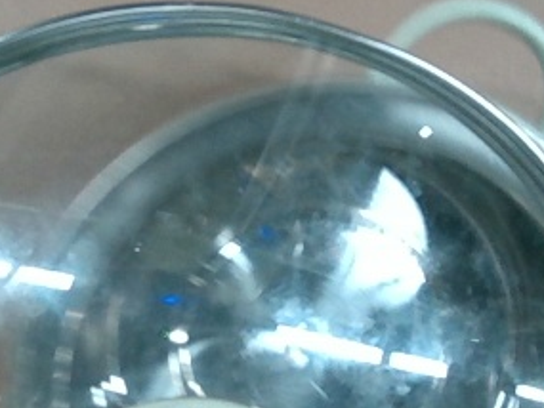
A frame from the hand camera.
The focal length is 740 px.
I'm trying to figure out if the point at (27, 210) or the point at (306, 128) is closer to the camera. Which?
The nearer one is the point at (306, 128).
I'm trying to figure out if the point at (504, 71) or the open pot at (388, 334) is closer to the camera. Which?
The nearer one is the open pot at (388, 334).
